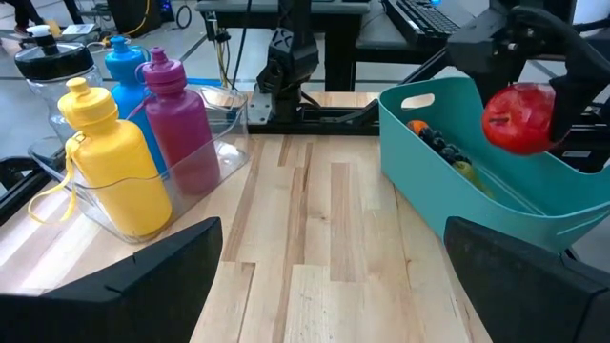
Q: Approach-axis distance from fingertips to the basket at (549, 204), please.
1. 23 inches
2. 10 inches
A: 2
Q: If the gripper were to line up with the basket at (549, 204), would it shift left or right?
1. right
2. left
A: 1
